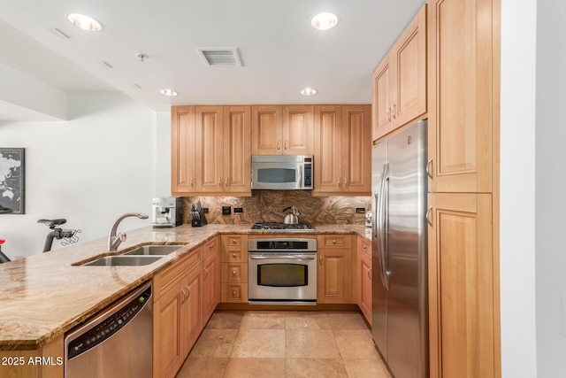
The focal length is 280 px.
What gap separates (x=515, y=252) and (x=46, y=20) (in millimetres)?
2635

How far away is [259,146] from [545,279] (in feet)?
9.47

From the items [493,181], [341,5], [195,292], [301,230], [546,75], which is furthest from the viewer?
[301,230]

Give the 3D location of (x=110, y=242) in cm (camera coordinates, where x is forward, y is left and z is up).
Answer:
(198, 124, -38)

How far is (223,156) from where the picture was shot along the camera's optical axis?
3377mm

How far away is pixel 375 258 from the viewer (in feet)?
7.15

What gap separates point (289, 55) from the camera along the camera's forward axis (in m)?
2.12

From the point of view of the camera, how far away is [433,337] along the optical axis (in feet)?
4.66

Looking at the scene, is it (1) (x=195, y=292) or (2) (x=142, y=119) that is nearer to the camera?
(1) (x=195, y=292)

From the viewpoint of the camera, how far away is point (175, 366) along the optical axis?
185 centimetres

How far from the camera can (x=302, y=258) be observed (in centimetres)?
303

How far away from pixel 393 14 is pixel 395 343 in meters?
2.06

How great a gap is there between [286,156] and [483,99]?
7.77 ft

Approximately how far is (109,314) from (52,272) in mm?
562

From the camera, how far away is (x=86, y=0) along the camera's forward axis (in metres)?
1.51

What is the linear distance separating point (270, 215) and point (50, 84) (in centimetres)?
328

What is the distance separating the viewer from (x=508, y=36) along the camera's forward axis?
908mm

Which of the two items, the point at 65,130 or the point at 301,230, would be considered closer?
the point at 301,230

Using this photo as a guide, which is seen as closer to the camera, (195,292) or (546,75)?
(546,75)

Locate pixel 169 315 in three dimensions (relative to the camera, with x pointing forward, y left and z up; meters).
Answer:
(1.74, 0.72, -0.80)

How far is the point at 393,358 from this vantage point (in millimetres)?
1845

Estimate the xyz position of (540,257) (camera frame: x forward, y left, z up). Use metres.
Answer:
(0.82, -0.76, -0.20)

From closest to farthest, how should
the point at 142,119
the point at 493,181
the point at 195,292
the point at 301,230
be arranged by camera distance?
the point at 493,181, the point at 195,292, the point at 301,230, the point at 142,119
